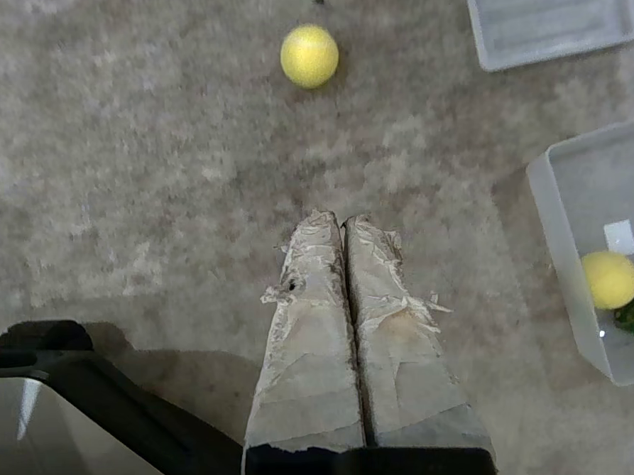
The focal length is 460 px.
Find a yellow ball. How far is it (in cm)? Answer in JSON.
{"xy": [310, 47], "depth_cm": 50.2}
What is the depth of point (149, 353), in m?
0.592
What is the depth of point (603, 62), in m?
0.535
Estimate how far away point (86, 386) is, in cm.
35.7
